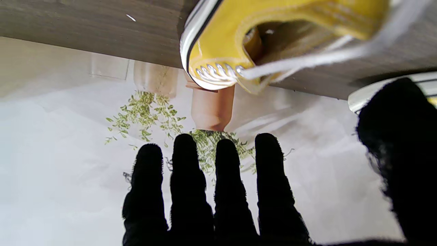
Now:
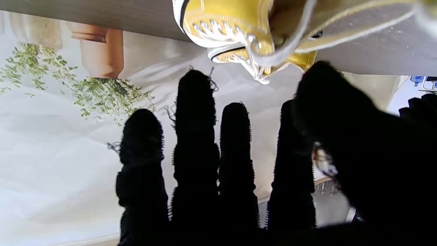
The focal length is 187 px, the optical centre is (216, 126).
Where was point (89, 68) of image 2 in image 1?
[197, 119]
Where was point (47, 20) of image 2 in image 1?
[167, 68]
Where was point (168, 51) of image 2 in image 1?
[278, 102]
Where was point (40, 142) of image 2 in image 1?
hidden
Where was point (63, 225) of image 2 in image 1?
out of view
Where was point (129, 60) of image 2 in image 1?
[237, 111]
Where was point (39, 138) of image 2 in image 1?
hidden
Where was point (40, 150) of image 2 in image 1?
hidden
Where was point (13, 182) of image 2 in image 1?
out of view
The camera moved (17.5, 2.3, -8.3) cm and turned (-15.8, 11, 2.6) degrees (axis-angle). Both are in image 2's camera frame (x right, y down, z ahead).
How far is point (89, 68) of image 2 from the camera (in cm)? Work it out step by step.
Match in image 1: (197, 119)
Lens distortion: small
Without the rotation = (197, 119) rotated by (15.8, -11, -2.6) degrees = (156, 66)
Parallax in x = 156 - 89 = 67 px
Pixels from centre = 156 - 216 = -60 px
Depth = (focal length · move right - pixels from centre · move ahead) / parallax = (187 · 17.5 - (-60) · (-8.3)) / 67 = (3272.5 - 498) / 67 = 2774.5 / 67 = 41.4 cm
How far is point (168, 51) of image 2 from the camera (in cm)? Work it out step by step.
Match in image 1: (278, 102)
Lens distortion: small
Without the rotation = (278, 102) rotated by (15.8, -11, -2.6) degrees = (241, 46)
Parallax in x = 241 - 168 = 73 px
Pixels from centre = 241 - 216 = 25 px
Depth = (focal length · move right - pixels from centre · move ahead) / parallax = (187 · 17.5 - 25 · (-8.3)) / 73 = (3272.5 - (-207.5)) / 73 = 3480 / 73 = 47.7 cm
